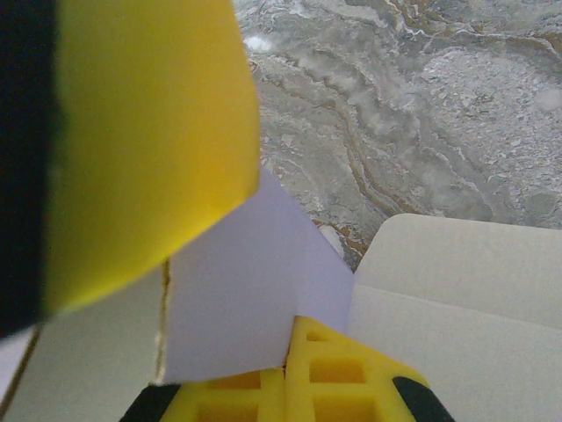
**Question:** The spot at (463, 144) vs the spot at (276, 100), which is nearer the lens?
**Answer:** The spot at (463, 144)

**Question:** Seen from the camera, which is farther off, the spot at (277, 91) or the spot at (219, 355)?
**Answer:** The spot at (277, 91)

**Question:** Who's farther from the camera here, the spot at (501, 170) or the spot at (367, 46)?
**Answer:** The spot at (367, 46)

